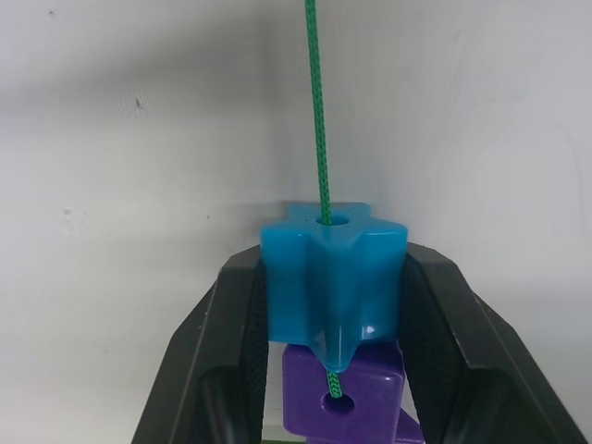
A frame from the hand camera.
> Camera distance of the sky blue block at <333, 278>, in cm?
7.4 centimetres
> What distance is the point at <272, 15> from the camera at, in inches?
3.2 inches
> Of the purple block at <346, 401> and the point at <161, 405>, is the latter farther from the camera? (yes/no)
No
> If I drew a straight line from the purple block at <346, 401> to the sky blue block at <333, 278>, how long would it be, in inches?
1.6 inches
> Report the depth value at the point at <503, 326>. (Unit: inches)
2.5 inches
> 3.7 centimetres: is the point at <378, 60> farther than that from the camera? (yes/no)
Yes
